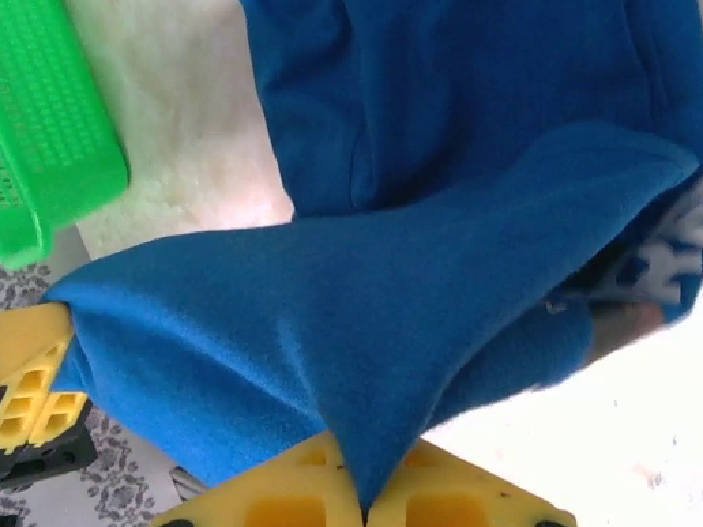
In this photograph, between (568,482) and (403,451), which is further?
(568,482)

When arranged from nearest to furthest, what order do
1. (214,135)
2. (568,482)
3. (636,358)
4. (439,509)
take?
(439,509) < (636,358) < (568,482) < (214,135)

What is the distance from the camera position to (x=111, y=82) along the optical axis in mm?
468

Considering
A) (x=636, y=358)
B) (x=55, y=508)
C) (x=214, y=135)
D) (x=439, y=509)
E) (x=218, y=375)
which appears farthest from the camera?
(x=55, y=508)

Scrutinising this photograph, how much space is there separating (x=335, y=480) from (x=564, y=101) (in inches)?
6.85

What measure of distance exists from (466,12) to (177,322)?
0.158 meters

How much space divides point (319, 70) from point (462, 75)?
0.083 metres

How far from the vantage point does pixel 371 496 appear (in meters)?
0.069

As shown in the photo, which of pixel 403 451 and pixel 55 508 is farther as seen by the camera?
pixel 55 508

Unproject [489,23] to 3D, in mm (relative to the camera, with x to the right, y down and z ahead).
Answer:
(54, -93, 205)

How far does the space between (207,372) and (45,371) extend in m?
0.108

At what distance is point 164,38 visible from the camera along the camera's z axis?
38.2 cm

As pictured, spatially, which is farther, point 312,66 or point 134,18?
point 134,18

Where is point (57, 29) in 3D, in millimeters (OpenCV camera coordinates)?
(-252, -202, 461)

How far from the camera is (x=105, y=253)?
0.643m

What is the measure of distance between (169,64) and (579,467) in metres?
0.370

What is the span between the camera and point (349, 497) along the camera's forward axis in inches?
2.74

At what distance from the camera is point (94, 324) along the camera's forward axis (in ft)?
0.684

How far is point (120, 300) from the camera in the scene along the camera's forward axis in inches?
7.25

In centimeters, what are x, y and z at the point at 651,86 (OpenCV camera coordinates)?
(10.1, -6.0, 17.6)

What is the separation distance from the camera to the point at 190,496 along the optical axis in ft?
2.483

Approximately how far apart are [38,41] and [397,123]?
37.3cm

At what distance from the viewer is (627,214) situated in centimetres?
15.0
